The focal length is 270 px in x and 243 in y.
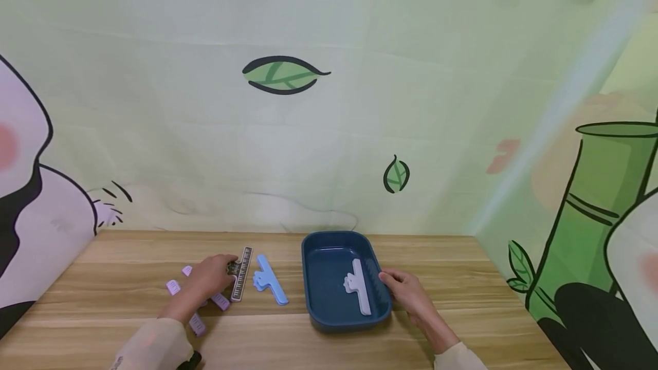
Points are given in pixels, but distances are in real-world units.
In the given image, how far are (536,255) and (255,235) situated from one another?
66.7 centimetres

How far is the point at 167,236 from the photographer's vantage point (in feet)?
2.21

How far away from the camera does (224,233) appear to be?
0.70 m

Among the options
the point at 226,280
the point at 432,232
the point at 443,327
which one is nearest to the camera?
the point at 443,327

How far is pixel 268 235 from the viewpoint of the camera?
709 mm

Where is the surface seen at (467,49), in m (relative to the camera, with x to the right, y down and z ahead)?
(0.222, -0.249, 0.441)

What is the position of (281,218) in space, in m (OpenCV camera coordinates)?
(-0.132, 0.094, 0.676)

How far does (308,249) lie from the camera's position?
64.5 cm

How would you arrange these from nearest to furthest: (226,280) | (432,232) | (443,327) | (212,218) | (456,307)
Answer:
(443,327)
(226,280)
(456,307)
(212,218)
(432,232)

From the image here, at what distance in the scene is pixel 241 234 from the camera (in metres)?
0.70

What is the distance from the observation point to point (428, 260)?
70.2 cm

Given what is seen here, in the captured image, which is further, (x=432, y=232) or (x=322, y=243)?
(x=432, y=232)

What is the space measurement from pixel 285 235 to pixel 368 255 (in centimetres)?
22.8

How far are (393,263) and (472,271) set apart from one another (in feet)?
0.66

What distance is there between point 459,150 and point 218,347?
24.83 inches

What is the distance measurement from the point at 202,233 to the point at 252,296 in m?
0.25

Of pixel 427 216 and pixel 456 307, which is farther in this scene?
pixel 427 216

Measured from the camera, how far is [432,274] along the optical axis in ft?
2.15

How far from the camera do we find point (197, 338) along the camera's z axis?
0.47 m

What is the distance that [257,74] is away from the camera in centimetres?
43.3

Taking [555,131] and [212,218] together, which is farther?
[212,218]

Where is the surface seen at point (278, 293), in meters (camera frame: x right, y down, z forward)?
(-0.116, 0.254, 0.559)

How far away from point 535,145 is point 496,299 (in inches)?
15.47
